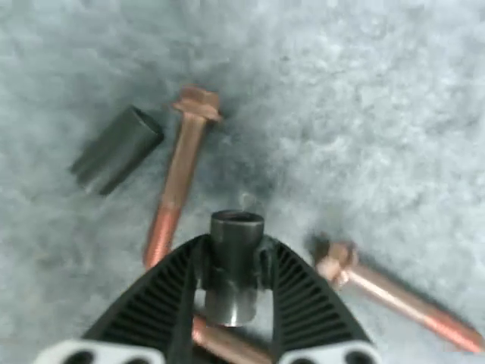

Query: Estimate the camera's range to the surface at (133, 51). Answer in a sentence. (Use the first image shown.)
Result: Seen from the camera, the surface at (133, 51) lies at a depth of 14.3 cm.
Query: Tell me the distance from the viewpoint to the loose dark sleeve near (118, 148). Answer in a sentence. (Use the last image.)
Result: The image puts the loose dark sleeve near (118, 148) at a depth of 13.4 cm.
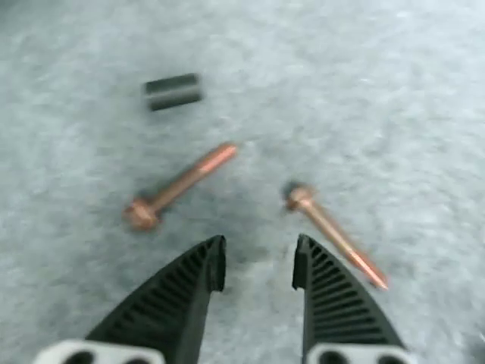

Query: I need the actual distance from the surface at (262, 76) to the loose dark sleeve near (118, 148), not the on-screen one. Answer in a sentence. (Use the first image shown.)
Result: The surface at (262, 76) and the loose dark sleeve near (118, 148) sit about 6.5 cm from each other.
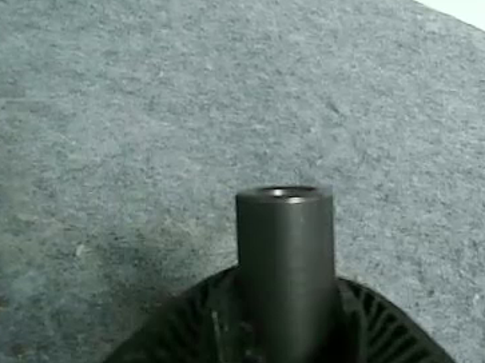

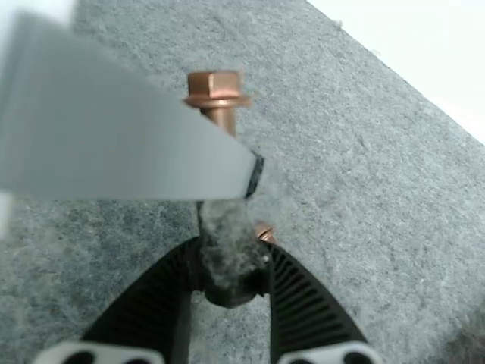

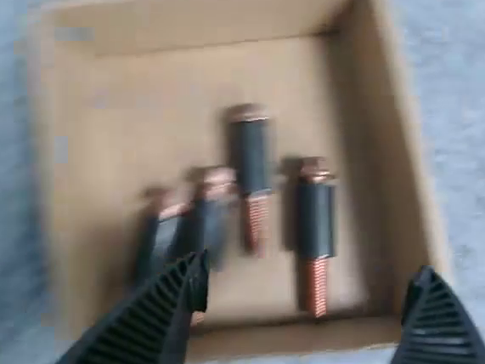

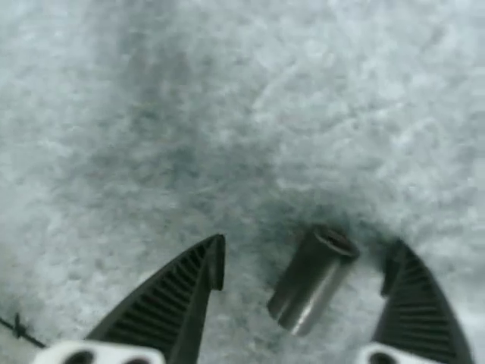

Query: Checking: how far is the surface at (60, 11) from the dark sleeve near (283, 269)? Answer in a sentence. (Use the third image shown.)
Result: The actual distance between the surface at (60, 11) and the dark sleeve near (283, 269) is close to 27.6 cm.
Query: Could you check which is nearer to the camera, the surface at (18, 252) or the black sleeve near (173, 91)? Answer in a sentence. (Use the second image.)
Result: Weighing the surface at (18, 252) against the black sleeve near (173, 91) for camera distance, the nearer is the surface at (18, 252).
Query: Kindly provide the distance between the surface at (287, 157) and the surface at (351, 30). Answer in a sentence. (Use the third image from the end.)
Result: distance from the surface at (287, 157) to the surface at (351, 30) is roughly 26.0 cm
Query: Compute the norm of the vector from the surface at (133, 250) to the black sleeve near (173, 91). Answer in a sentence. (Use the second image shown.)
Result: The direct distance between the surface at (133, 250) and the black sleeve near (173, 91) works out to 9.5 cm.
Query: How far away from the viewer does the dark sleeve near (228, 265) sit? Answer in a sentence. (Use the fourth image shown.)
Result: Seen from the camera, the dark sleeve near (228, 265) lies at a depth of 11.1 cm.
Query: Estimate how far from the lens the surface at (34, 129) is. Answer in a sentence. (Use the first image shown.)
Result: Measured from the camera, the surface at (34, 129) is 14.8 cm away.
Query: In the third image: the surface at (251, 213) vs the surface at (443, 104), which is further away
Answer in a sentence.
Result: Of the surface at (251, 213) and the surface at (443, 104), the more distant from the viewpoint is the surface at (443, 104).
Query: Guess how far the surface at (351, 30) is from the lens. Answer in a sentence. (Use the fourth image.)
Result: The distance between the lens and the surface at (351, 30) is 43.2 cm.
